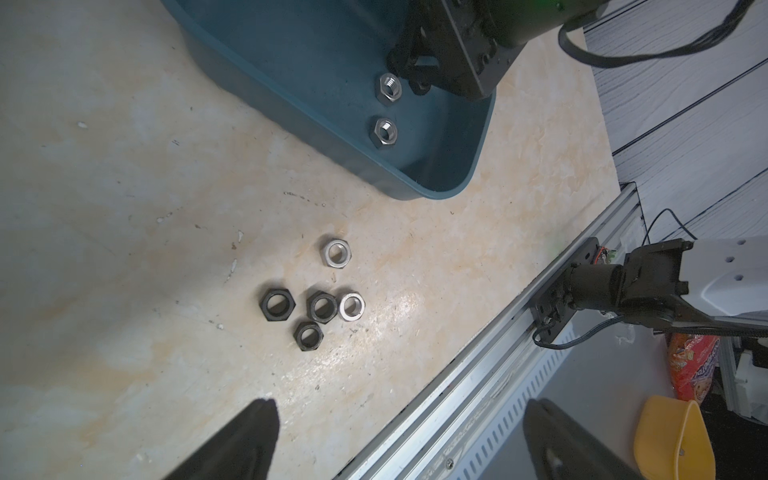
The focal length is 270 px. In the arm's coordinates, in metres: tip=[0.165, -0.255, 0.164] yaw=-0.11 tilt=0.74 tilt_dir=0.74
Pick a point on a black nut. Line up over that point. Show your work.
Black nut: at (276, 314)
Spot straight below the gripper: (303, 331)
Gap right in the image ~ -0.021 m
Gap up in the image ~ 0.014 m
Image right, in the arm's axes = (cos(yaw), sin(yaw)) = (cos(-0.11), sin(-0.11)) = (0.994, -0.110)
Image up, in the arm's axes = (-sin(yaw), cos(yaw)) = (0.110, 0.994)
Move = gap right * image right + gap up * image up = -0.021 * (0.994, -0.110) + 0.014 * (0.110, 0.994) = (-0.019, 0.016) m
Target = tip + move = (0.165, -0.255) + (-0.019, 0.016) = (0.146, -0.239) m
Distance to move = sqrt((-0.019)**2 + 0.016**2) = 0.025 m
Already lined up (within 0.02 m)? 0.025 >= 0.02, so no
